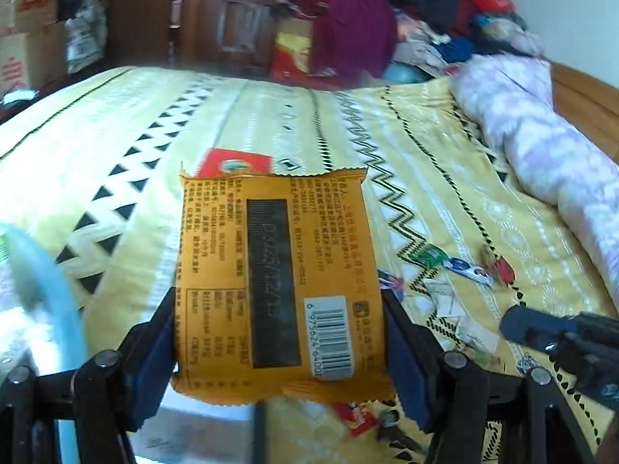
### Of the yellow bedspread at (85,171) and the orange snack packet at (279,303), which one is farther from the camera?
the yellow bedspread

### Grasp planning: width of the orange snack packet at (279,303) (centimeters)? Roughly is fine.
about 6 centimeters

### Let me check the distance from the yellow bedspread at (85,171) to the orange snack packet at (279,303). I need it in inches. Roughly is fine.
about 22 inches

